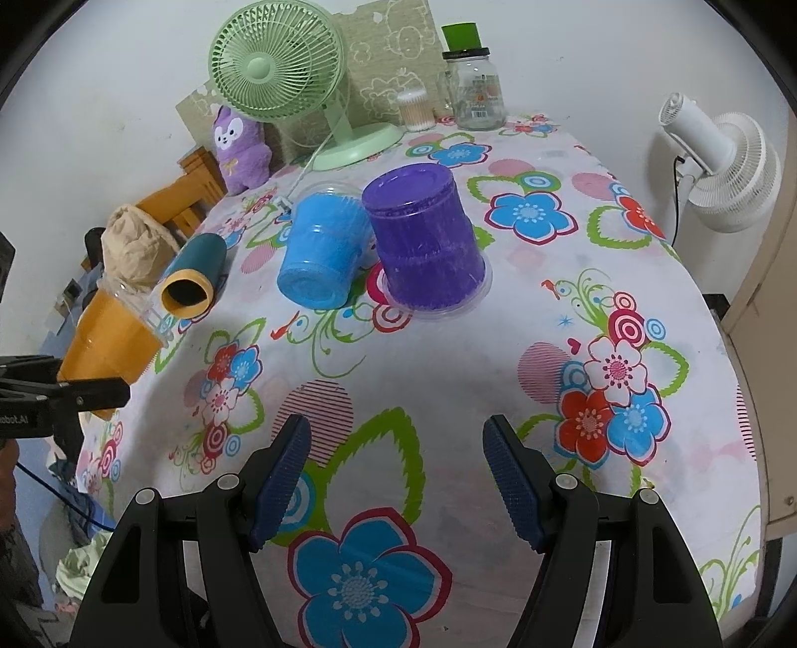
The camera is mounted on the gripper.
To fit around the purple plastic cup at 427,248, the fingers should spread 0.058 metres.
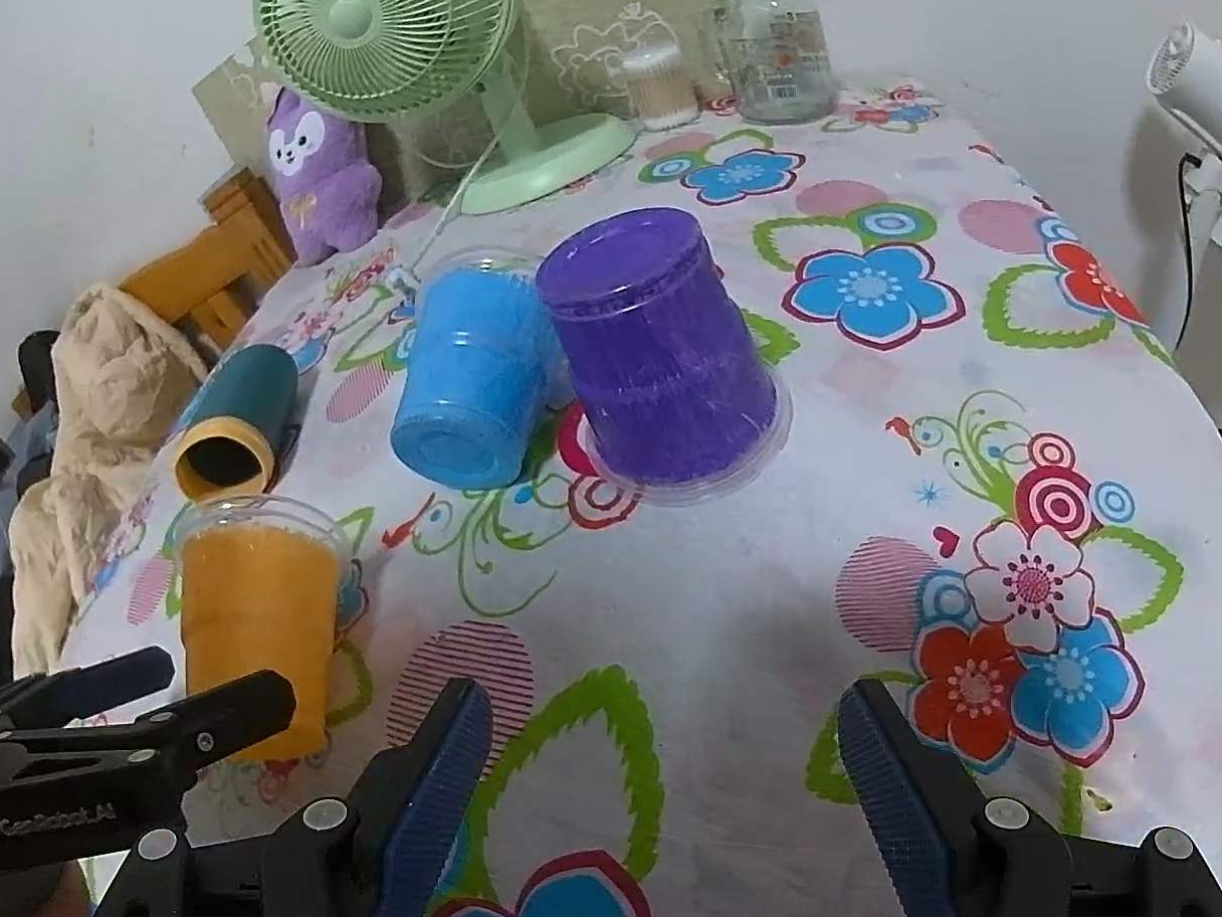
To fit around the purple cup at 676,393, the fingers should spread 0.058 metres.
